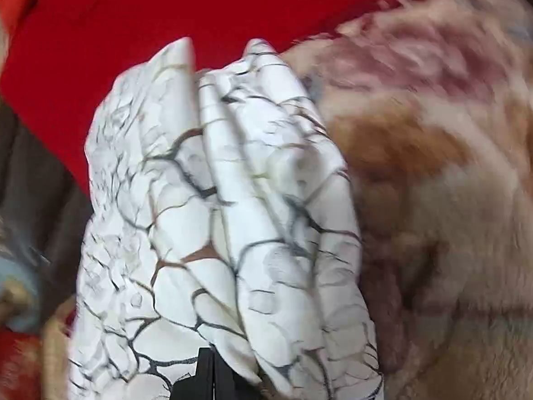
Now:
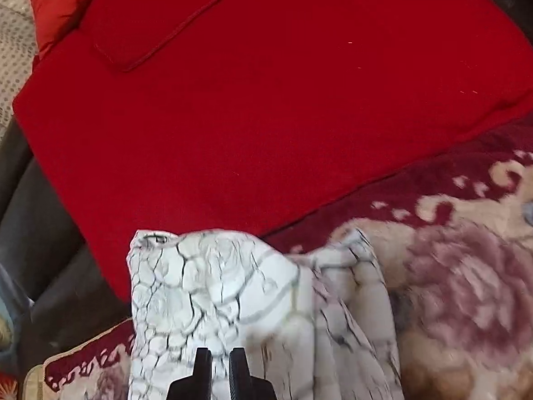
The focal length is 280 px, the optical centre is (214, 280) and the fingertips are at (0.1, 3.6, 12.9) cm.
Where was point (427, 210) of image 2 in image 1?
[350, 28]
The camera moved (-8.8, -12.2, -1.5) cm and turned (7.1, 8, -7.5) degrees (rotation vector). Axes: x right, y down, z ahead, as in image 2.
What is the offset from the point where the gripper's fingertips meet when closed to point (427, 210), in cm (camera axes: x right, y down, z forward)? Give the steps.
Same point in image 1: (350, 28)
Lens distortion: significant, but it mostly cancels in the depth
Corrected for the turn = (350, 28) rotated by (-7.1, -8, 7.5) degrees = (320, 111)
Shift in x = 320 - 427 = -107 px
Pixels from centre = 320 - 214 = 106 px
Depth = (focal length * move right - pixels from centre * move ahead) / shift = (280 * (-8.8) - 106 * (-1.5)) / (-107) = (-2464 - (-159)) / (-107) = -2305 / (-107) = 21.5 cm
Right of the camera: about 21.6 cm
Down from the camera: about -7.1 cm
Offset = (right, down, depth) - fingertips = (21.6, -7.1, 21.5) - (0.1, 3.6, 12.9) = (21.5, -10.7, 8.6) cm
Between the fingers? no
